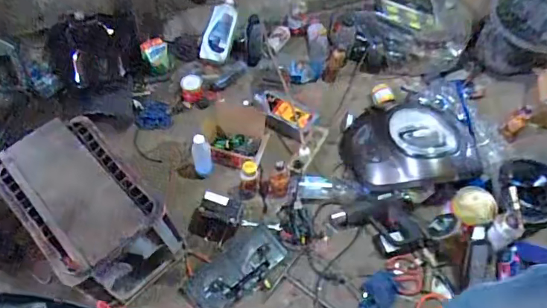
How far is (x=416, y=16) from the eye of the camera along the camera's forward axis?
169.4cm

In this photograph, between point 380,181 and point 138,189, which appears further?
point 380,181

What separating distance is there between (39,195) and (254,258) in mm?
584

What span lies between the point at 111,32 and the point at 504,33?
4.501ft

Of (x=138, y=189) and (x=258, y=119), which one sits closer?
(x=138, y=189)

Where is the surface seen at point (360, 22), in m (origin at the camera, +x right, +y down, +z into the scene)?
(0.307, -0.469, 1.581)

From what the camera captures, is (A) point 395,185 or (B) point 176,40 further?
(B) point 176,40

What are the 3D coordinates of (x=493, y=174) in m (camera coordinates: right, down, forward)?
(0.651, 0.062, 1.338)

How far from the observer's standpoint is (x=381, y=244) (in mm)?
1246

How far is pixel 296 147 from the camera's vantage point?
1461 mm

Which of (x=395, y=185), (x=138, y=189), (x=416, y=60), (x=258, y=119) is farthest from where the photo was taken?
(x=416, y=60)

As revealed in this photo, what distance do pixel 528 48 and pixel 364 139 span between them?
0.74m

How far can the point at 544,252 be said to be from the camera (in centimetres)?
117.8

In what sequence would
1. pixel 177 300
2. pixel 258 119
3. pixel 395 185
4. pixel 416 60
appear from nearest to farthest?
pixel 177 300, pixel 395 185, pixel 258 119, pixel 416 60

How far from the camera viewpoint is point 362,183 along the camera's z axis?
4.257 ft

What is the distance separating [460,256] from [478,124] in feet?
1.57

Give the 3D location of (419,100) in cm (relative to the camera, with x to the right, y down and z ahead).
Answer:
(49.3, -18.2, 151.9)

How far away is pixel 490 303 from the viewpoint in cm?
65.8

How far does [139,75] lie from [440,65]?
1087mm

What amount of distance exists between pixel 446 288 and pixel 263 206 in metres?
0.55

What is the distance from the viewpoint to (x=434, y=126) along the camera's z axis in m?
1.36

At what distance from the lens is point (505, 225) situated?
3.759 ft

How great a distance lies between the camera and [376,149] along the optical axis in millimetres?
1320
